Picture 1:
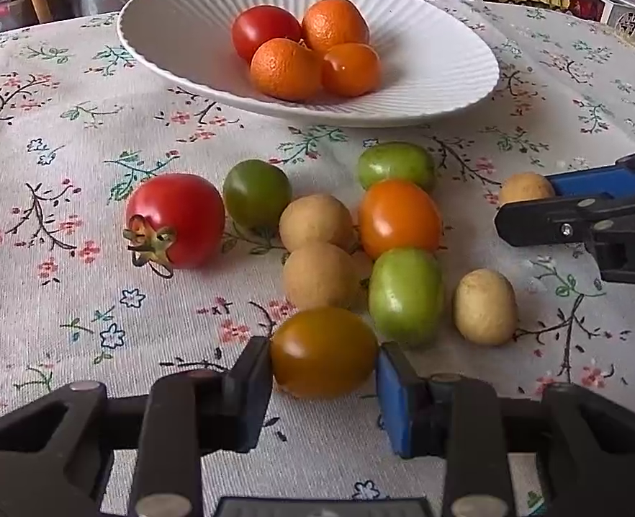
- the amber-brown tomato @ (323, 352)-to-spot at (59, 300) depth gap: 3.8 centimetres
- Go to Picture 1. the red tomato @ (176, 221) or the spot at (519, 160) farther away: the spot at (519, 160)
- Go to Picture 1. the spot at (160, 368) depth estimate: 16.7 centimetres
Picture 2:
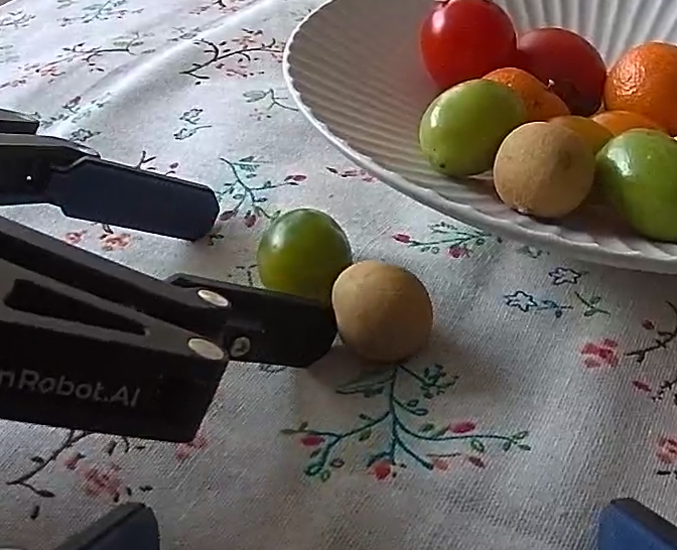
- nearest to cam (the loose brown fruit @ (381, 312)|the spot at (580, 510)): the spot at (580, 510)
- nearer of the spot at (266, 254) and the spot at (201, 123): the spot at (266, 254)
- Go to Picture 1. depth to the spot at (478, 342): 18.5 centimetres
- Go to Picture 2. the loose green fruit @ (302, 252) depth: 20.2 centimetres
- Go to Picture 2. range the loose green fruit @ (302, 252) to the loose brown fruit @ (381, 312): 3.2 centimetres
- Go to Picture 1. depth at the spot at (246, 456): 15.1 centimetres
